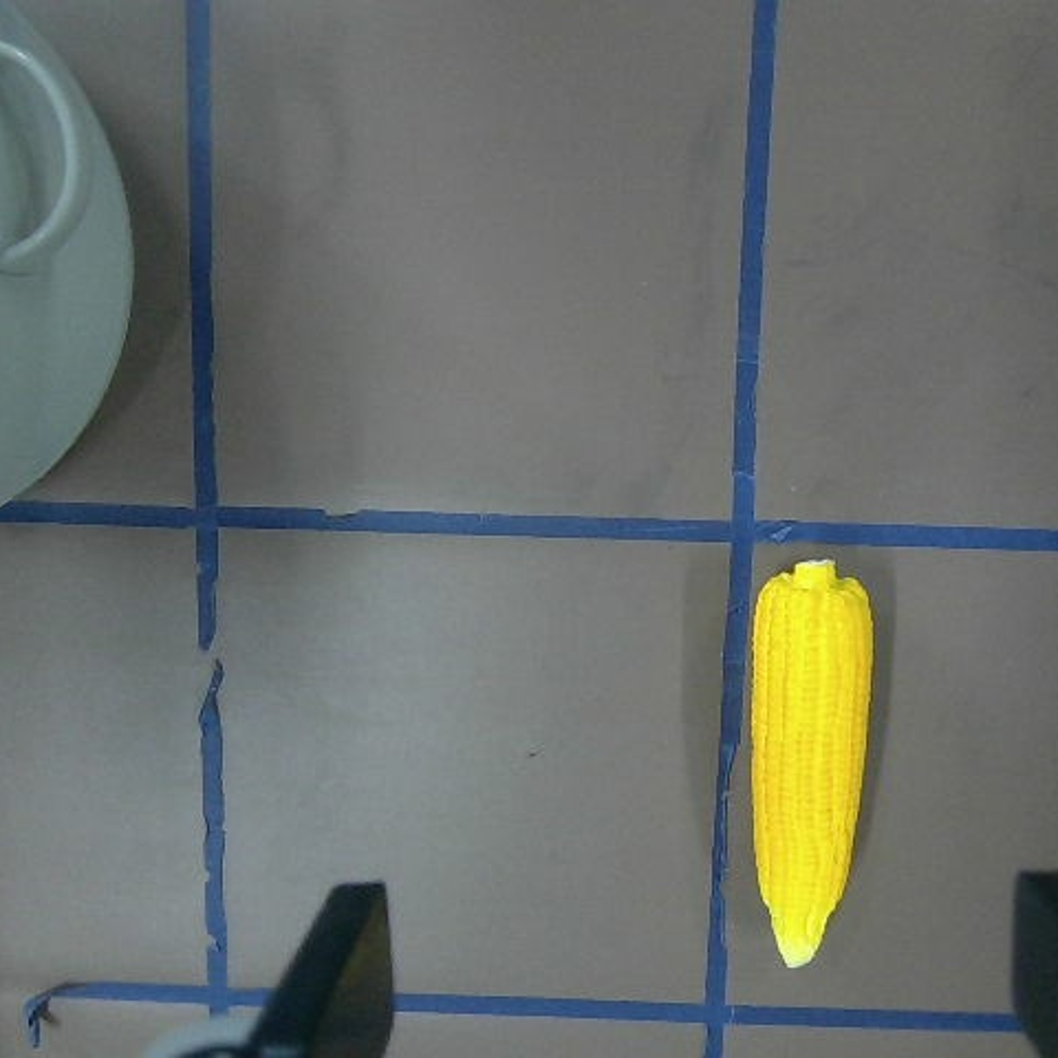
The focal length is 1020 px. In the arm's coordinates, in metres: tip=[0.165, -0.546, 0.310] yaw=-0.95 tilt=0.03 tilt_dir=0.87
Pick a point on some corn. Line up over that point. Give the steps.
Corn: at (810, 752)
Going straight down, the gripper lands at: (656, 606)
Gap right in the picture: about 0.063 m
Gap up in the picture: about -0.057 m
Picture right, in the arm's axes = (cos(yaw), sin(yaw)) = (cos(-0.95), sin(-0.95)) = (0.582, -0.813)
Picture up, in the arm's axes = (-sin(yaw), cos(yaw)) = (0.813, 0.582)
Move = gap right * picture right + gap up * picture up = 0.063 * (0.582, -0.813) + (-0.057) * (0.813, 0.582) = (-0.010, -0.084) m
New position = tip + move = (0.165, -0.546) + (-0.010, -0.084) = (0.155, -0.630) m
Length of the move = sqrt((-0.010)^2 + (-0.084)^2) = 0.085 m
Lined up to begin with (within 0.02 m)? 0.085 >= 0.02, so no
